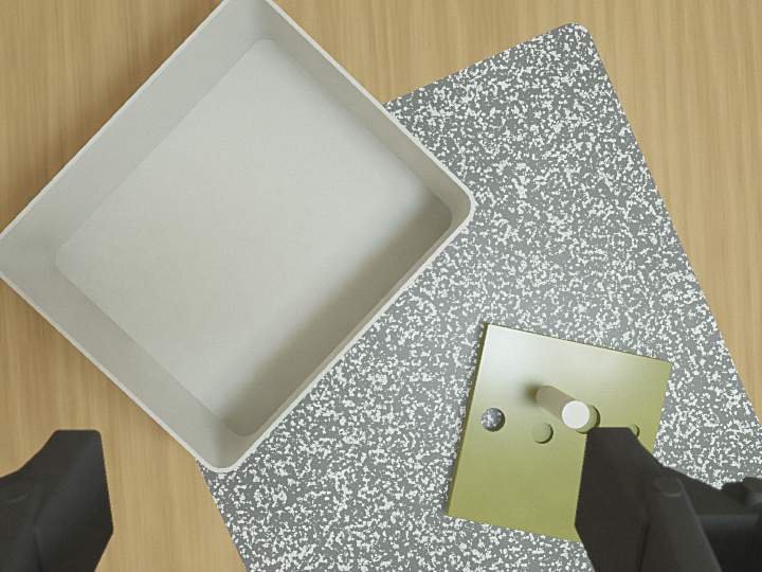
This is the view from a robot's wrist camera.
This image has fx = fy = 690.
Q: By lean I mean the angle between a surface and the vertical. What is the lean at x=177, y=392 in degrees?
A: 0 degrees
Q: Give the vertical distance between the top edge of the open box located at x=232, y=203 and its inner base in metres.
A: 0.070m
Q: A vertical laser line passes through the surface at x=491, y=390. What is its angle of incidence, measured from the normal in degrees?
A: 0 degrees
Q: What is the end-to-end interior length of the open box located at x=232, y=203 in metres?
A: 0.189m
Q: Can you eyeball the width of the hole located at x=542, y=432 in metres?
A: 0.013m
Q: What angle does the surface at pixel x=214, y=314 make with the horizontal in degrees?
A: 0 degrees
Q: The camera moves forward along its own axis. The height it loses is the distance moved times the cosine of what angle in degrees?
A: 2 degrees
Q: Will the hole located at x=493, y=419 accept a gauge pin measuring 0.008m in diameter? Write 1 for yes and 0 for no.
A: 1
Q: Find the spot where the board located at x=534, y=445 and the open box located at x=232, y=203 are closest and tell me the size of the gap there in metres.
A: 0.054m
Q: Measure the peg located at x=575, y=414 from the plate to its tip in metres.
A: 0.053m
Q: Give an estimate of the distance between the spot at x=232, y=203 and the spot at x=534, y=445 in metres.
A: 0.234m
